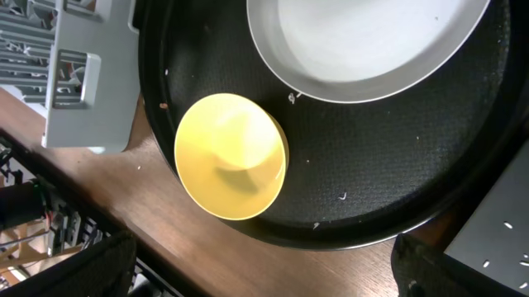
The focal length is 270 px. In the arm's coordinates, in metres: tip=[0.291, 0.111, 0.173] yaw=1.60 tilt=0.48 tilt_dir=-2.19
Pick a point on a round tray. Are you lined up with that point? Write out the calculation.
Round tray: pixel (393, 153)
Where the gripper would land: (334, 159)
Gap right in the image ≈ 0.051 m
Gap up in the image ≈ 0.010 m
Image right, in the arm's axes = (cos(yaw), sin(yaw)) = (cos(1.60), sin(1.60)) = (-0.029, 1.000)
Image up, in the arm's axes = (-sin(yaw), cos(yaw)) = (-1.000, -0.029)
Move = gap right × image right + gap up × image up = 0.051 × (-0.029, 1.000) + 0.010 × (-1.000, -0.029) = (-0.011, 0.051) m
New position = tip + move = (0.291, 0.111) + (-0.011, 0.051) = (0.280, 0.162) m
Distance to move = √((-0.011)² + 0.051²) = 0.052 m
Lined up (within 0.02 m)? 0.052 ≥ 0.02, so no
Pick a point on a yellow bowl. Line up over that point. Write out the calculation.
Yellow bowl: pixel (230, 141)
Where the gripper would land: (334, 159)
Gap right in the image ≈ -0.113 m
Gap up in the image ≈ 0.012 m
Image right, in the arm's axes = (cos(yaw), sin(yaw)) = (cos(1.60), sin(1.60)) = (-0.029, 1.000)
Image up, in the arm's axes = (-sin(yaw), cos(yaw)) = (-1.000, -0.029)
Move = gap right × image right + gap up × image up = -0.113 × (-0.029, 1.000) + 0.012 × (-1.000, -0.029) = (-0.009, -0.113) m
New position = tip + move = (0.291, 0.111) + (-0.009, -0.113) = (0.282, -0.002) m
Distance to move = √((-0.009)² + (-0.113)²) = 0.113 m
Already lined up (within 0.02 m)? 0.113 ≥ 0.02, so no
